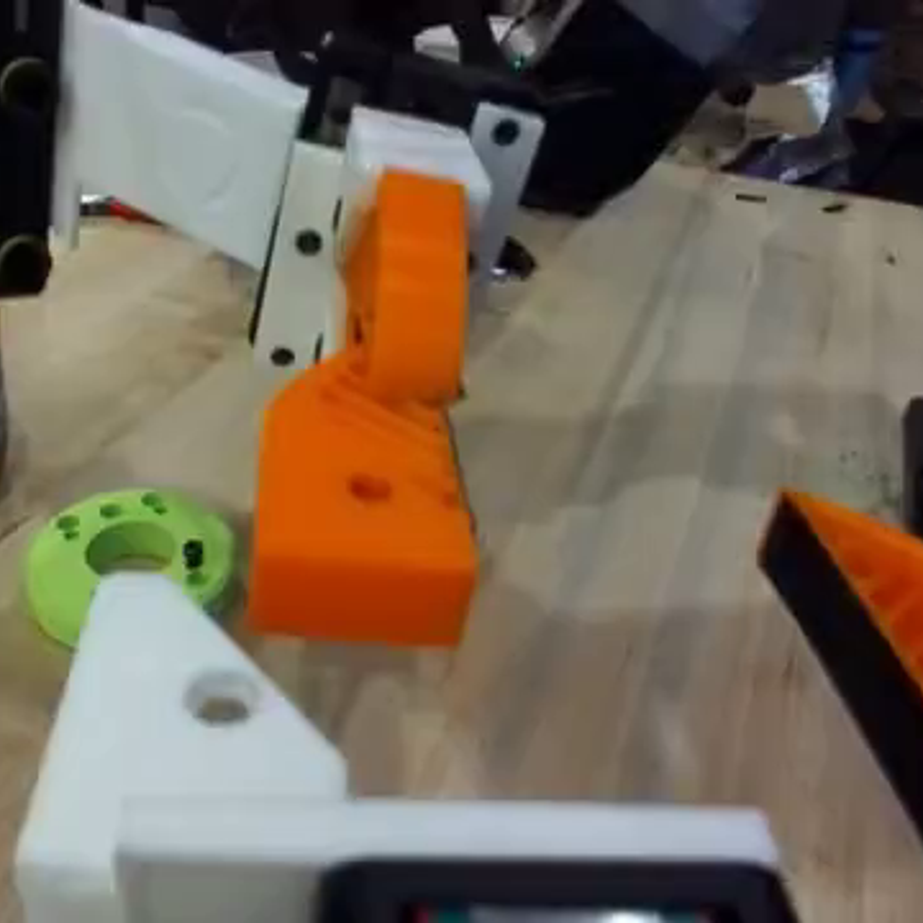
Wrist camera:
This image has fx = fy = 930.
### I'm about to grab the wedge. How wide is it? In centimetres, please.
3.8

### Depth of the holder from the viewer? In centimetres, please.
38.2

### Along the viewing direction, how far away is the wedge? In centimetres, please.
16.0

